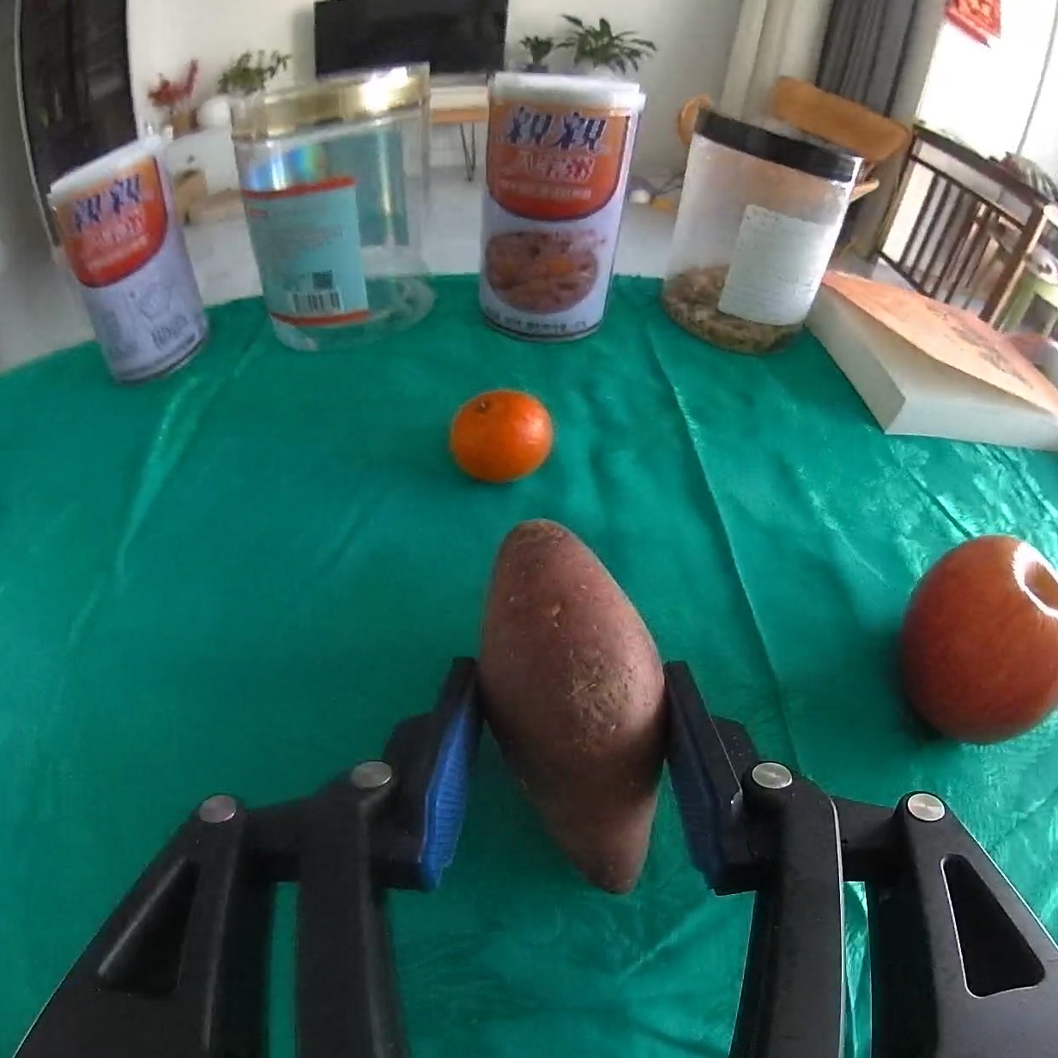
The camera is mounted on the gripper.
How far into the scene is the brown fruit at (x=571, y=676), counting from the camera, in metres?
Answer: 0.096 metres.
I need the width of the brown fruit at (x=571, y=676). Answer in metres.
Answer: 0.035 metres.
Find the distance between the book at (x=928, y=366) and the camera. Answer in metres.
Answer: 0.226 metres.
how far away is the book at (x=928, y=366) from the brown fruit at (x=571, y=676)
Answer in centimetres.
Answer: 26.2 centimetres.
